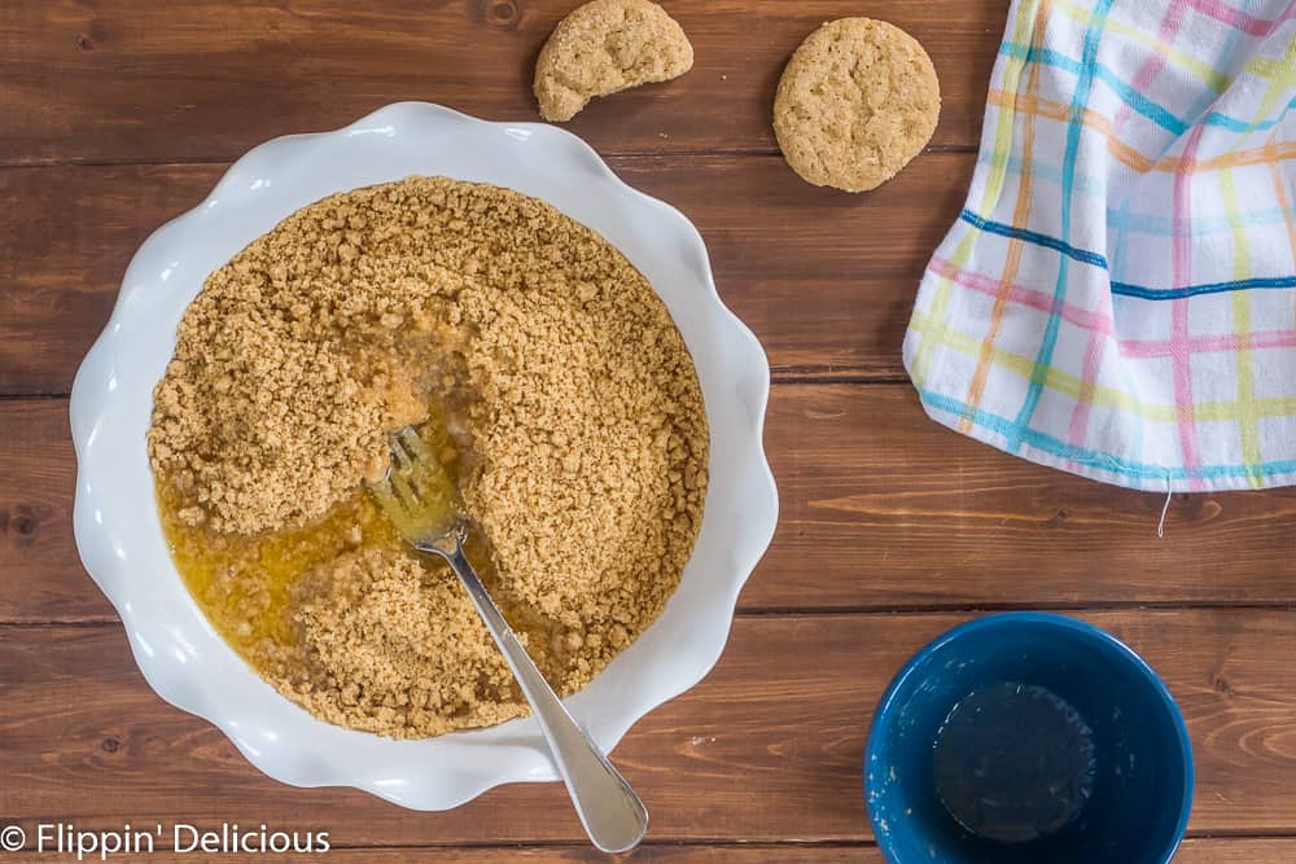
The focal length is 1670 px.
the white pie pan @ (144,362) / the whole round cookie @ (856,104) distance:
29.0cm
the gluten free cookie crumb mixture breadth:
20.7cm
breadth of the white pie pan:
26.5cm
